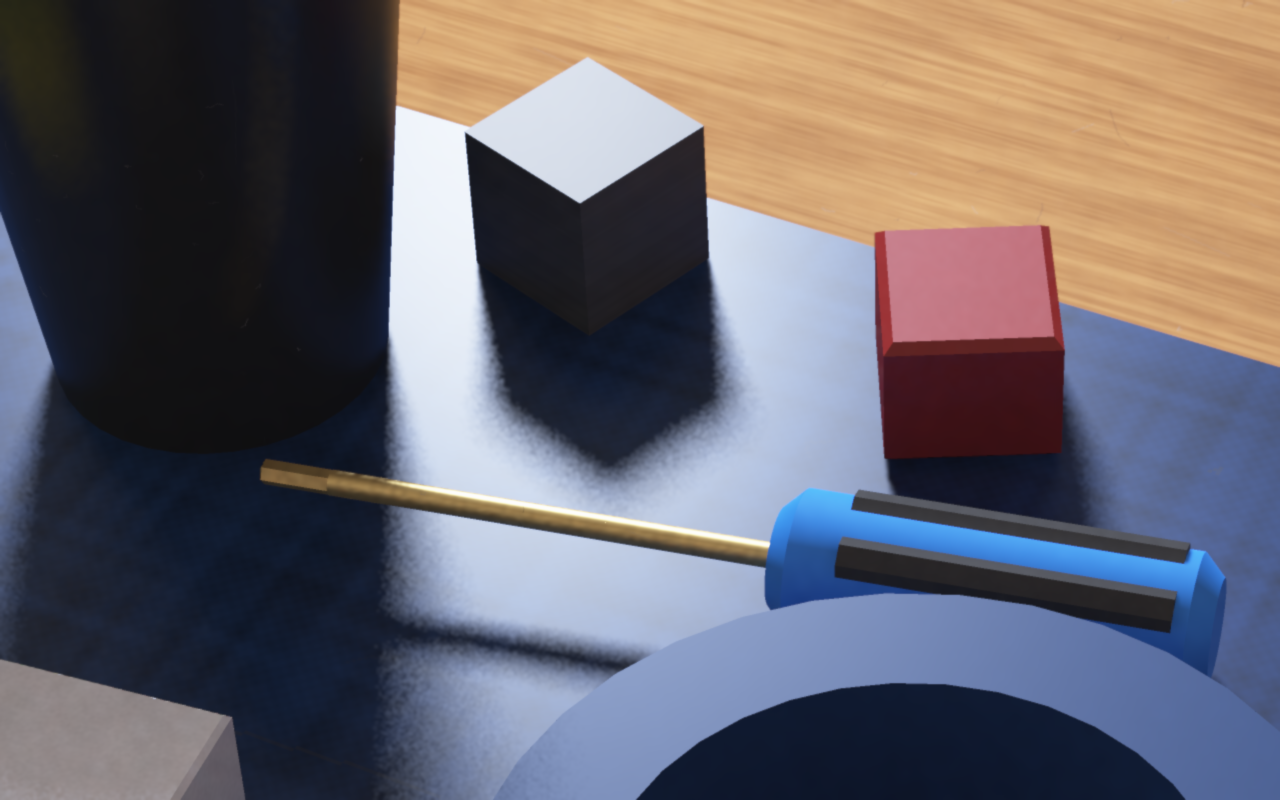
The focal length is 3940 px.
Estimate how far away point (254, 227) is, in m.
0.54
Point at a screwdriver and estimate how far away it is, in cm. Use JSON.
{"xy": [888, 554], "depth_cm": 51.7}
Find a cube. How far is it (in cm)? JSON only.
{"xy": [588, 194], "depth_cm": 57.0}
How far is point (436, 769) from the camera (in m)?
0.52
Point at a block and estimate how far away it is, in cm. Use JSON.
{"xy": [968, 342], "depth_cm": 54.6}
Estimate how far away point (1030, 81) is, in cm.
169.3
